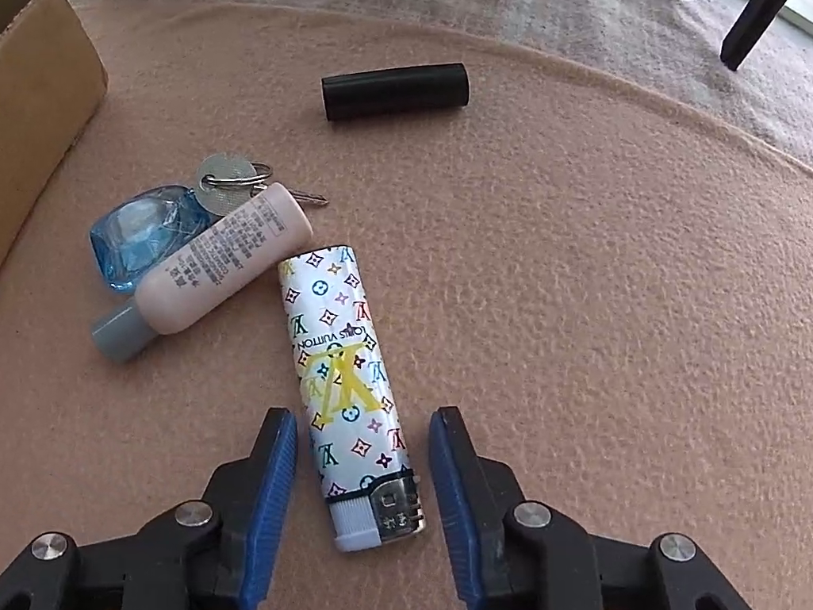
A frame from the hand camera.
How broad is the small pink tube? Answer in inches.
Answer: 0.7 inches
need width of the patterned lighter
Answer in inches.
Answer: 0.8 inches
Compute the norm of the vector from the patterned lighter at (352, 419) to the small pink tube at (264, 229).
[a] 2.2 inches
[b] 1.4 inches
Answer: a
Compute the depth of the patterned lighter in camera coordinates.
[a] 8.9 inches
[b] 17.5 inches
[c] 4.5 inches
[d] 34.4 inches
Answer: c
